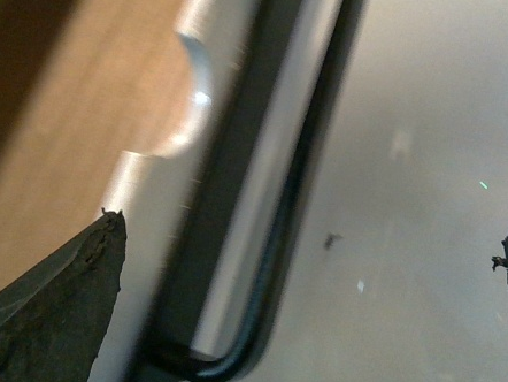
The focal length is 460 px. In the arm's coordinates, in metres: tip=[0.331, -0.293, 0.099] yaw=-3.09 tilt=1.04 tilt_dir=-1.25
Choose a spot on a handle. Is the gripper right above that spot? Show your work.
Handle: pixel (301, 186)
Spot straight below the gripper: (424, 314)
Error right in the picture ≈ -0.012 m
Error up in the picture ≈ 0.023 m
Picture right, in the arm's axes = (cos(yaw), sin(yaw)) = (cos(-3.09), sin(-3.09)) = (-0.999, -0.052)
Picture up, in the arm's axes = (-sin(yaw), cos(yaw)) = (0.052, -0.999)
Move = error right × picture right + error up × picture up = -0.012 × (-0.999, -0.052) + 0.023 × (0.052, -0.999) = (0.013, -0.022) m
Goal = tip + move = (0.331, -0.293) + (0.013, -0.022) = (0.344, -0.315) m
Length of the move = √(0.013² + (-0.022)²) = 0.026 m
Lined up (within 0.02 m)? 0.026 ≥ 0.02, so no
